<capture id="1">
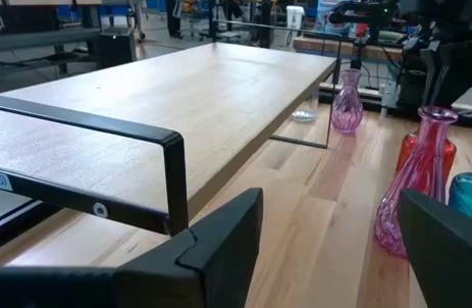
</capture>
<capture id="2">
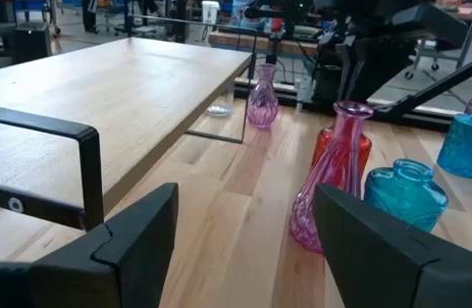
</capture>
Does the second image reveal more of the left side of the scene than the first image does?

no

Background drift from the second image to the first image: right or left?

right

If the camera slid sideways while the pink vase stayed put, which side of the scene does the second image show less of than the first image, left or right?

left

